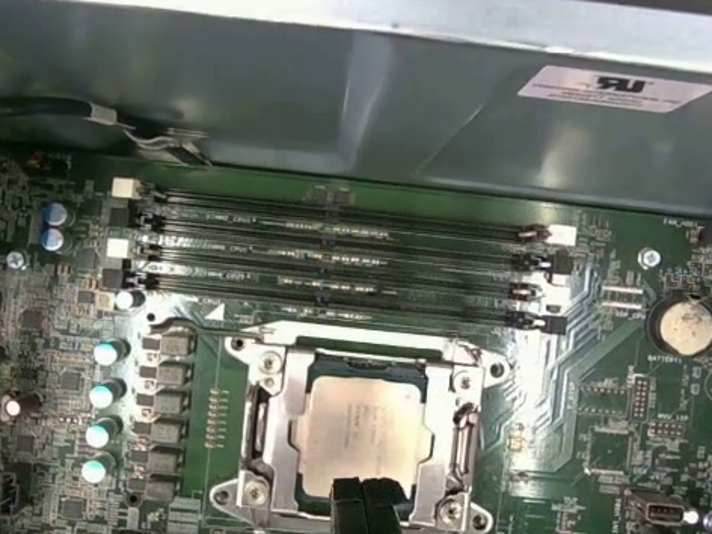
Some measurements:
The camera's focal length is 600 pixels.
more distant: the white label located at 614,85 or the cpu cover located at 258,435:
The cpu cover
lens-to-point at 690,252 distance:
8.9 inches
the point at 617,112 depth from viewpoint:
4.8 inches
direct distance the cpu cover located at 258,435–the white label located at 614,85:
6.2 inches
